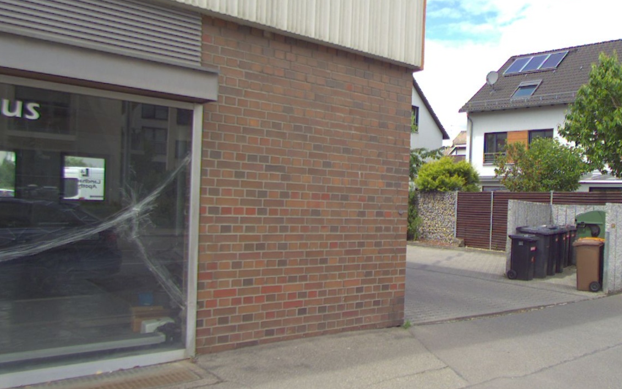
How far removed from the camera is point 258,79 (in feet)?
17.7

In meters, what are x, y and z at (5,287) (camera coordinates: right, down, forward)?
(-4.21, 1.26, 8.04)

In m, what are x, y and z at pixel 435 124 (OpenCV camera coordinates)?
(8.86, -4.81, 38.48)

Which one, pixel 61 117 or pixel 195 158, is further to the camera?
pixel 61 117

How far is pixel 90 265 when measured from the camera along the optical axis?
10.9 metres

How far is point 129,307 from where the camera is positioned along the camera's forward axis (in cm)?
681

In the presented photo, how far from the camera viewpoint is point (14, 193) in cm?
1401

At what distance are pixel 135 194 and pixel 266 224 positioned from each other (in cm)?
126

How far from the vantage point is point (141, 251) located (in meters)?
4.72

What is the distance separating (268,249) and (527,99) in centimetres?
2563

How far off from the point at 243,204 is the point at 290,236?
1.98 feet

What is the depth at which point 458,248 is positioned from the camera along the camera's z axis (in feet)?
56.7

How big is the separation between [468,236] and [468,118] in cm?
1393

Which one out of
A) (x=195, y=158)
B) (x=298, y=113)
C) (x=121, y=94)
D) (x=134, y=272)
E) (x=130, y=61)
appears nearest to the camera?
(x=130, y=61)

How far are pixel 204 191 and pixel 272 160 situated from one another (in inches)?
29.9

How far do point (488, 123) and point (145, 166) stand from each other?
2726 cm

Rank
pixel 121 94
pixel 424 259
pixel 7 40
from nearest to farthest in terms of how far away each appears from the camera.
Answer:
pixel 7 40 < pixel 121 94 < pixel 424 259

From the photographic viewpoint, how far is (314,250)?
18.8 ft

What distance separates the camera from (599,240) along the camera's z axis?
9.45 m

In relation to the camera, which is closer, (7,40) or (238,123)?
(7,40)

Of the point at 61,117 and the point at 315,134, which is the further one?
the point at 61,117

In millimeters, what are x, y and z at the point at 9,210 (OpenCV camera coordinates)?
(-7151, 377, 13898)

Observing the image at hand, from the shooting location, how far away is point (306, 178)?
5699mm
